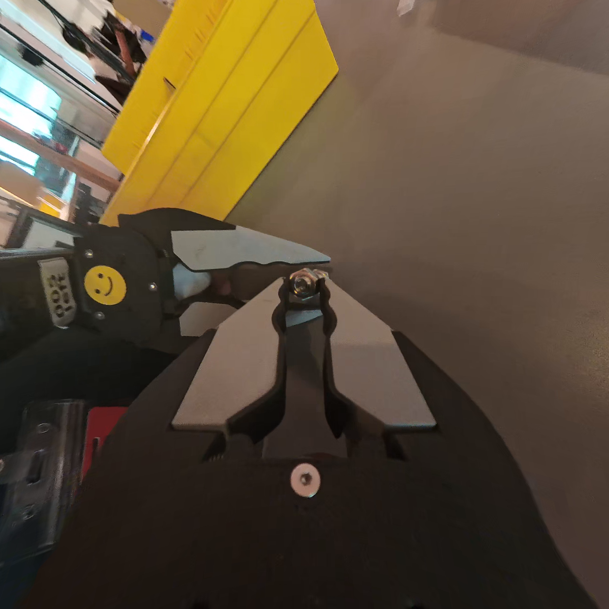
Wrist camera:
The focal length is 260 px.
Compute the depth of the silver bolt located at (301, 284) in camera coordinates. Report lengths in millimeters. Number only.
142

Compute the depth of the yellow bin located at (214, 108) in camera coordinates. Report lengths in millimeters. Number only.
221

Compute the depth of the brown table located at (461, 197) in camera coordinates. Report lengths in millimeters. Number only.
151

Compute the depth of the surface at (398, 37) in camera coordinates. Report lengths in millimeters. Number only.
216

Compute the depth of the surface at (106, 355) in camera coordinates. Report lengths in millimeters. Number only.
241

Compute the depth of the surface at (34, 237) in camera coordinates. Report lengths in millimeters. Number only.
556

